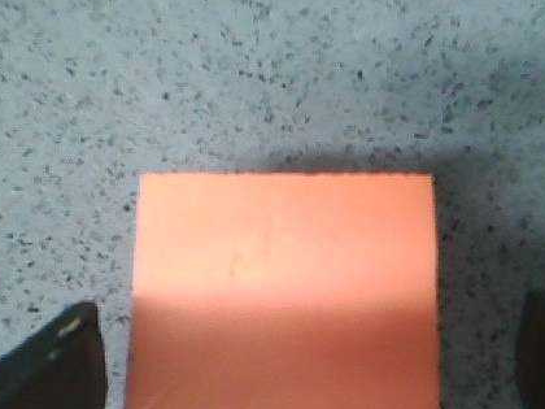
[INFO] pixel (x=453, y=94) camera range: 7.5 inches
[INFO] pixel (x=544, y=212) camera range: 7.2 inches
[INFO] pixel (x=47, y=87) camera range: 7.9 inches
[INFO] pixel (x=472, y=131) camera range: 7.4 inches
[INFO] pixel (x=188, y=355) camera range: 4.9 inches
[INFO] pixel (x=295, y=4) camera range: 7.9 inches
